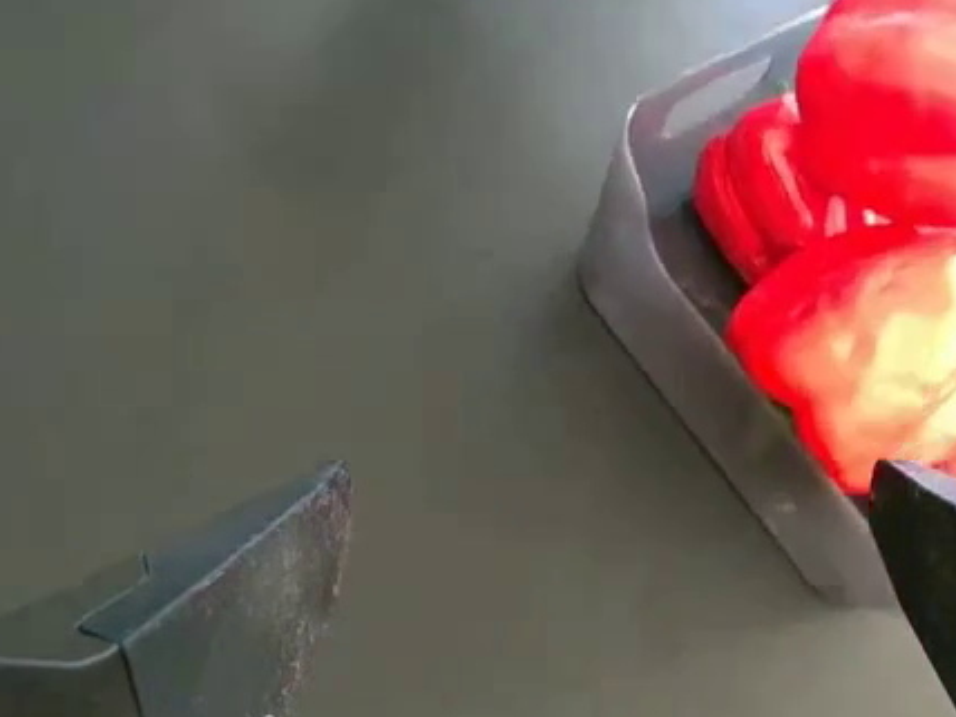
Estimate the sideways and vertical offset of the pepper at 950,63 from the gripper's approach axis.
The alignment correction needed for the pepper at 950,63 in gripper coordinates is 0.094 m to the right and 0.067 m up.
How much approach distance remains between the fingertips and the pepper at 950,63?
The pepper at 950,63: 0.119 m.
